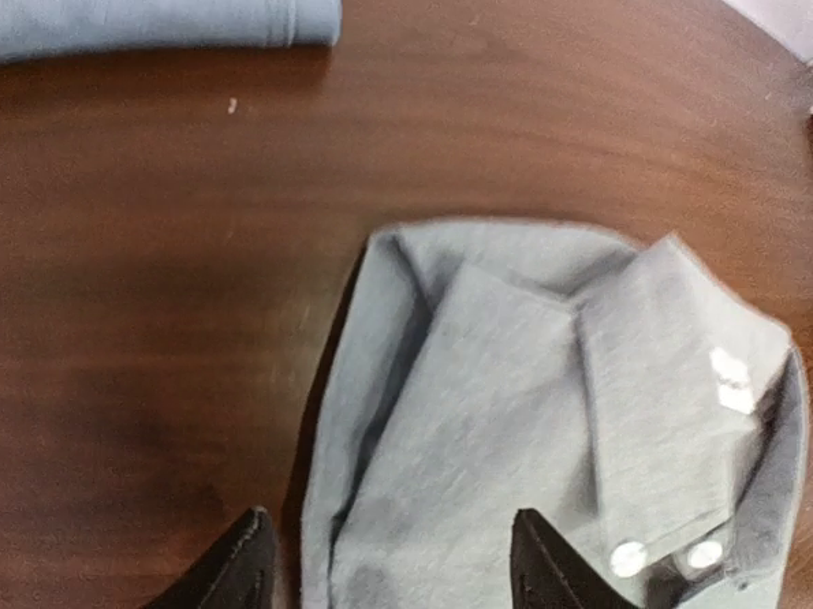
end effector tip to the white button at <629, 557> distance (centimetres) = 9.5
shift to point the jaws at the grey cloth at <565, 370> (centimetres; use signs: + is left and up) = -5.8, +0.4
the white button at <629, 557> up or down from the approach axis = down
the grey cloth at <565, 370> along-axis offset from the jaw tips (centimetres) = 5.9
